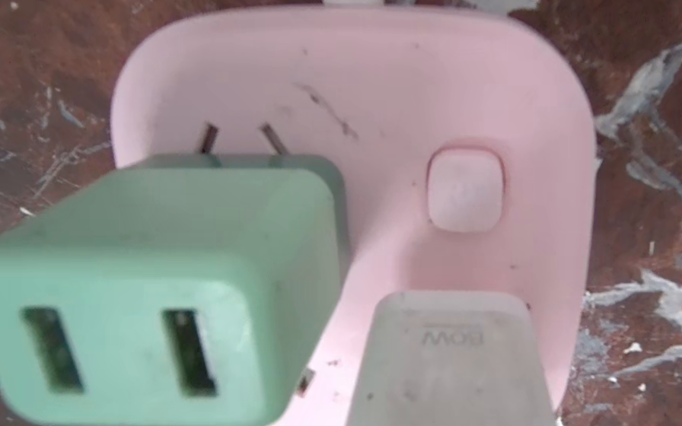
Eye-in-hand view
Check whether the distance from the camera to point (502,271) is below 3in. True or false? False.
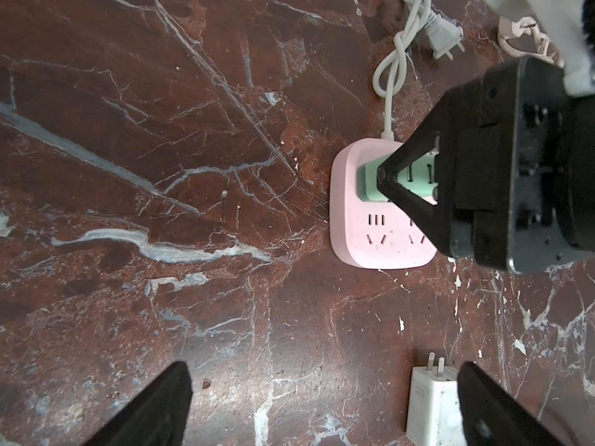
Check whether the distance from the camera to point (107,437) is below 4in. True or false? True.
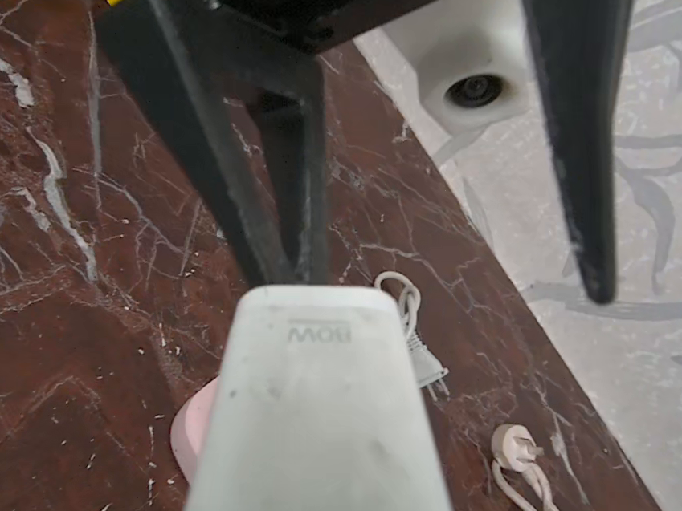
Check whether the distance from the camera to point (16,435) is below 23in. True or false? True.
